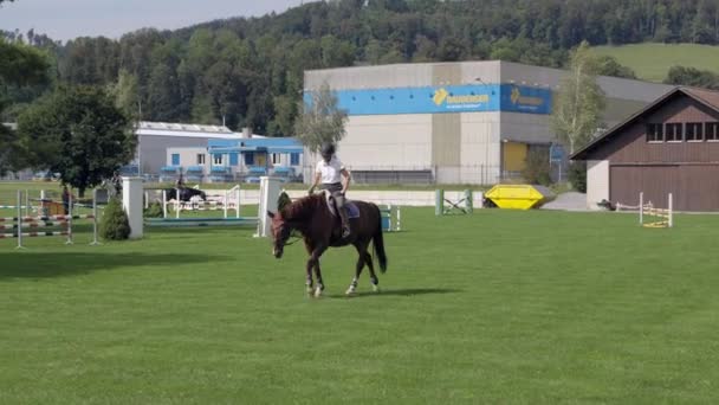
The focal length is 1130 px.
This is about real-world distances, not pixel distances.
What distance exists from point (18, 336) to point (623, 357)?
6891 mm

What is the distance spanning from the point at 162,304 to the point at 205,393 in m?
6.67

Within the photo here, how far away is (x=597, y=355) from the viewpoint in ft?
39.2

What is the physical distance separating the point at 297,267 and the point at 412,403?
45.2ft

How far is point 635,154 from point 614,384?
179ft

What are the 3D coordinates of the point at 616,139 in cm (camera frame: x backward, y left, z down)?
(-6394, -1454, -358)

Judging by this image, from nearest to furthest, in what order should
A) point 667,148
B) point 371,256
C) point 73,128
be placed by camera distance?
point 371,256 < point 73,128 < point 667,148

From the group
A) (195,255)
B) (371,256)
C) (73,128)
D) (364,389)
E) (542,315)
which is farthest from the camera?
(73,128)

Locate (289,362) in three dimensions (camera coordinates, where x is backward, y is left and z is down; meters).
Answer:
(-11.41, 0.71, 1.62)

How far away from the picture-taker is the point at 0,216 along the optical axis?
52.6 metres

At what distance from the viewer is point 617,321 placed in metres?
14.8

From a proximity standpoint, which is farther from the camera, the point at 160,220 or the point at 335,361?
the point at 160,220

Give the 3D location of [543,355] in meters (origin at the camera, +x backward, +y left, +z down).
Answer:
(-11.91, -1.94, 1.61)

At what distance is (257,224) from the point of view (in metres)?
37.6

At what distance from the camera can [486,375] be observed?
10.8m

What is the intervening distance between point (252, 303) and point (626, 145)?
164 ft

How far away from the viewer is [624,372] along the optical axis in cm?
1100

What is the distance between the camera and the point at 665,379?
10672 millimetres

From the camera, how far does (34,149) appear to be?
34.7 metres

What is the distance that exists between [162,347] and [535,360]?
13.2 ft

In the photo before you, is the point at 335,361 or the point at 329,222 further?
the point at 329,222

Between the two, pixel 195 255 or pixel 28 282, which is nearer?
pixel 28 282

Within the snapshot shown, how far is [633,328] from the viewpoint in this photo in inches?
555
